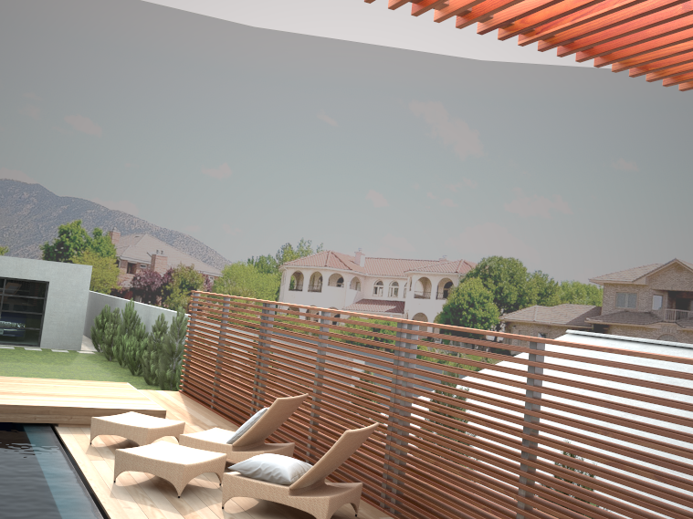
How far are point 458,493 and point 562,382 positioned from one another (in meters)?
1.49

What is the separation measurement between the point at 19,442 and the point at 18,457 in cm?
69

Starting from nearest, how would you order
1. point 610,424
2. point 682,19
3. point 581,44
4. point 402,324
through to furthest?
point 682,19, point 581,44, point 402,324, point 610,424

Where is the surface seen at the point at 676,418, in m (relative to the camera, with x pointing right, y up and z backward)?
(1.87, -0.90, -4.68)

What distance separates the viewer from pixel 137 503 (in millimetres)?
6854

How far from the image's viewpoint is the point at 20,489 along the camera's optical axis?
6935mm

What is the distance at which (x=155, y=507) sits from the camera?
22.3 ft

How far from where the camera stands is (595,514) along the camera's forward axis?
16.9ft

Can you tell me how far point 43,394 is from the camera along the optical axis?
34.5 ft

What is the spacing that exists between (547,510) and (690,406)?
1.40 metres

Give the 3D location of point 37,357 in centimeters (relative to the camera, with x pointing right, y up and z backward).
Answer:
(-880, -277, -2312)

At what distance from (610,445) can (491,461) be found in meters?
1.19

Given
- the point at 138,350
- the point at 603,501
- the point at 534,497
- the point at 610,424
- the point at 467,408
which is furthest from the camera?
the point at 138,350

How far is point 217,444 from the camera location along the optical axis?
8.35 meters

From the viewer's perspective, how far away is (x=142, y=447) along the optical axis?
777 centimetres

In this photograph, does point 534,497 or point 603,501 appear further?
point 534,497

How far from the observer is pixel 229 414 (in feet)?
37.8

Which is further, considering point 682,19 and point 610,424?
point 610,424

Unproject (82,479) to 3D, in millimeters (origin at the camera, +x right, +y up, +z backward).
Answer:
(-3915, -3252, -12158)

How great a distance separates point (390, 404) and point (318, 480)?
973mm

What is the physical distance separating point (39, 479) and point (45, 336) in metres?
19.9

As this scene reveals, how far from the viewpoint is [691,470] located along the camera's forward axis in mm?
4548
